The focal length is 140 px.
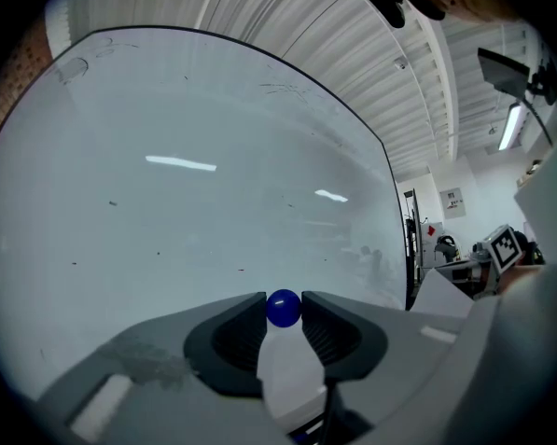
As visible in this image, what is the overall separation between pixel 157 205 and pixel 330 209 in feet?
0.749

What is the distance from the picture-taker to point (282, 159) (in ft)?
0.599

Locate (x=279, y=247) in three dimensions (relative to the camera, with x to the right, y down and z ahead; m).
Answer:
(0.001, 0.029, 0.161)

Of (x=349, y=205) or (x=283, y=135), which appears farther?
(x=349, y=205)

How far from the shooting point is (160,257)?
3.76 inches

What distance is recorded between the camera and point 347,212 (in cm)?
25.2

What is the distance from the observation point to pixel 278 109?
0.642 ft

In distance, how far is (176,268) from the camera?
10.2cm

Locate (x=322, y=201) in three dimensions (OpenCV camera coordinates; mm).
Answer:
(69, -34, 215)

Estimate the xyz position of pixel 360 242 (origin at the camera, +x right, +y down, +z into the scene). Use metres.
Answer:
(0.167, 0.041, 0.263)

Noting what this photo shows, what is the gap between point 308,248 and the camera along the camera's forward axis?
0.606ft

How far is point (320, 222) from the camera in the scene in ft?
0.672

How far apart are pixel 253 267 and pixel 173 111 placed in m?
0.195

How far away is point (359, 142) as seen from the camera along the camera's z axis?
0.367 metres

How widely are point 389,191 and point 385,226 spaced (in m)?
0.177

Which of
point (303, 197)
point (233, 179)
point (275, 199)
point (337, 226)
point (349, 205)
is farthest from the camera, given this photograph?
point (349, 205)

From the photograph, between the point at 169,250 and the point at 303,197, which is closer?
the point at 169,250

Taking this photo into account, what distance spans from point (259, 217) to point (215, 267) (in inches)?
2.68

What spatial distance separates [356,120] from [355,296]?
0.568 m

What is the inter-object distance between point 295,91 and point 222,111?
197 millimetres

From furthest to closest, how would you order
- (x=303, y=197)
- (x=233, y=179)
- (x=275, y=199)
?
(x=303, y=197), (x=275, y=199), (x=233, y=179)

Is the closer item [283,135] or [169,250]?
[169,250]

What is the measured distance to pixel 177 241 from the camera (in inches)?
4.17
